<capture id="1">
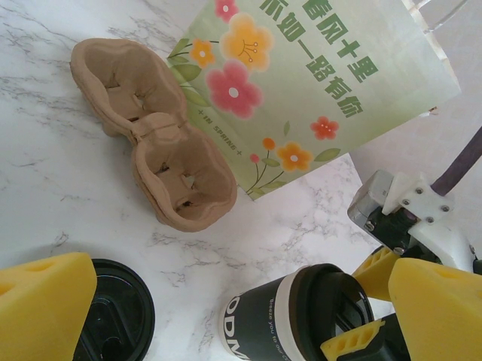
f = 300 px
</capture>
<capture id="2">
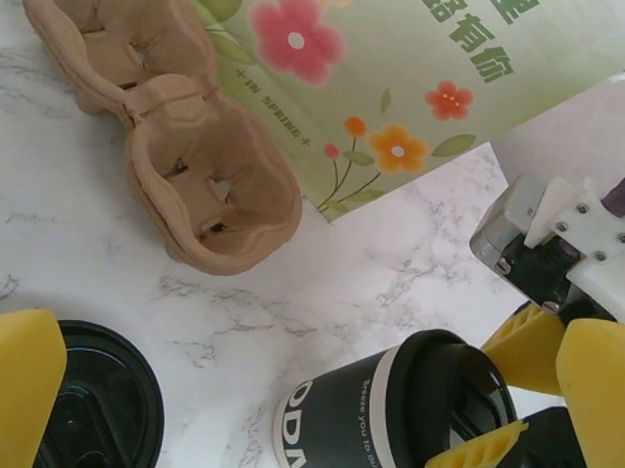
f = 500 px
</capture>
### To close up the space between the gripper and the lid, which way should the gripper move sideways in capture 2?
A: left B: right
A

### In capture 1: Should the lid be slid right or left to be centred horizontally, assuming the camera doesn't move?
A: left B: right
B

